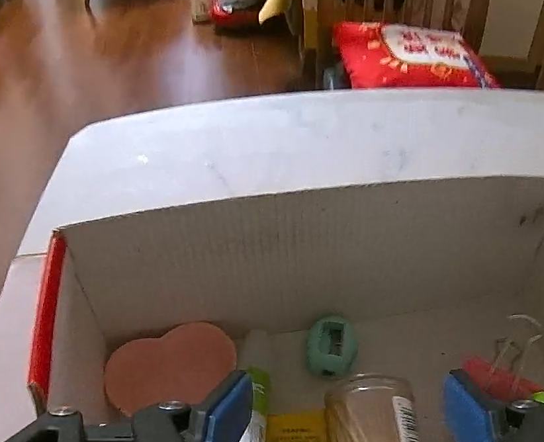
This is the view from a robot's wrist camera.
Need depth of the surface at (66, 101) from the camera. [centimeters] I'd estimate 199.9 centimeters.
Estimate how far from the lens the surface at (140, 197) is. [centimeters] Close to 40.5 centimeters.
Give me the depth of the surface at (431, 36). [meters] It's roughly 1.076 meters from the lens.
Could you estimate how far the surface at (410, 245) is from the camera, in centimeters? Close to 26.8 centimeters.
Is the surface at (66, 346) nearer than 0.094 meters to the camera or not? No.
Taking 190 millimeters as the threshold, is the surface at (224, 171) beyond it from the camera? Yes.
